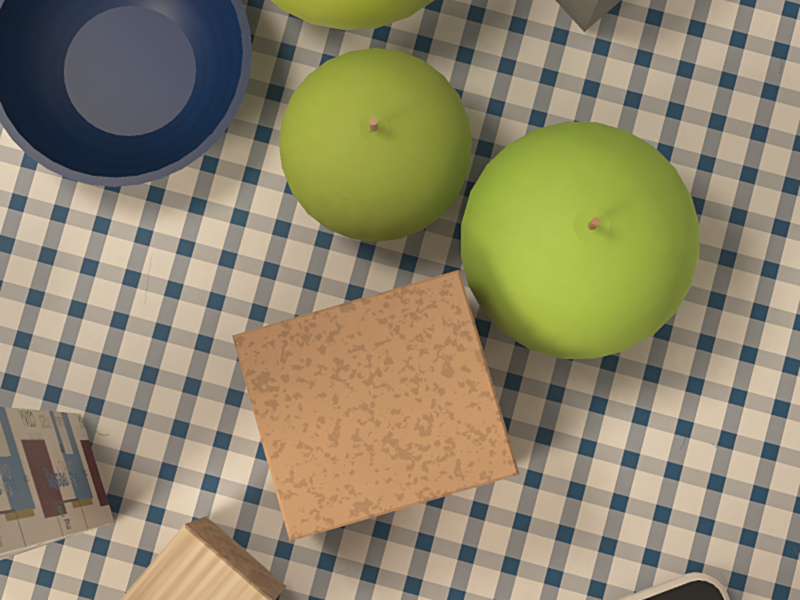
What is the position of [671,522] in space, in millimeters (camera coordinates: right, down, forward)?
(92, 76, 540)

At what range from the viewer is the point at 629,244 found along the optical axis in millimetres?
479

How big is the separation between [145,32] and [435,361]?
0.545ft

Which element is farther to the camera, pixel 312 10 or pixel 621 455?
pixel 621 455

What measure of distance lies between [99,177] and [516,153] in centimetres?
13.7

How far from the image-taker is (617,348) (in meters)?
0.50

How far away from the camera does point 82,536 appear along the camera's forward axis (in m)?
0.54

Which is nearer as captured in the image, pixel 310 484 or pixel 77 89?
pixel 310 484

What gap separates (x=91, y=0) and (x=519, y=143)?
162 mm

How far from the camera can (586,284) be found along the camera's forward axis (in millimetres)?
480

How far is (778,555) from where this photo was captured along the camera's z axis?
0.54 metres

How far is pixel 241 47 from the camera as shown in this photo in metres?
0.53

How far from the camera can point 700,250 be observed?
1.800 feet

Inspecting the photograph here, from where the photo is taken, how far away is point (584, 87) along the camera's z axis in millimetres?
554

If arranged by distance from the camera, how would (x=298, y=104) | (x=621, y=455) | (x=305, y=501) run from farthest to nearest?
(x=621, y=455)
(x=298, y=104)
(x=305, y=501)

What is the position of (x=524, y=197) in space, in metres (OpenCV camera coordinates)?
(0.038, -0.031, 0.485)

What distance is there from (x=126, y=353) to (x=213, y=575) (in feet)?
0.32
